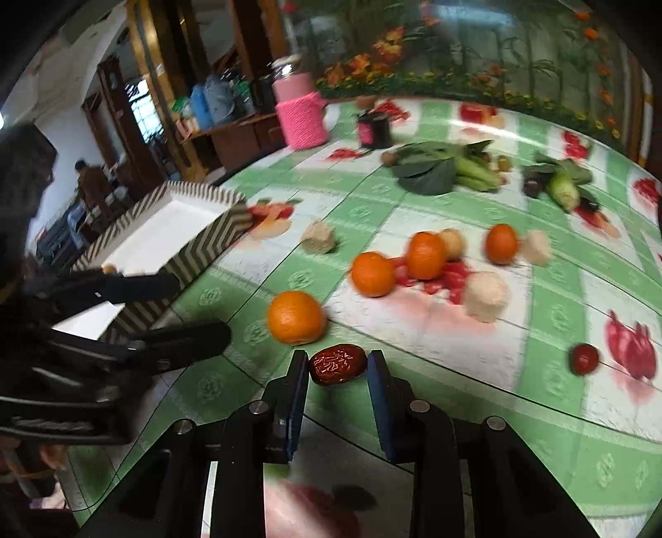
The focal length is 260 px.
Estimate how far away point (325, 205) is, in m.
0.261
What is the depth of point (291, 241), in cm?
23.0
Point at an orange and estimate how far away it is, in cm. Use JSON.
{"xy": [295, 318], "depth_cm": 13.8}
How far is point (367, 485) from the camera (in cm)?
9.7
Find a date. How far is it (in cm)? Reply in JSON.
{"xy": [338, 364], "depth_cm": 11.5}
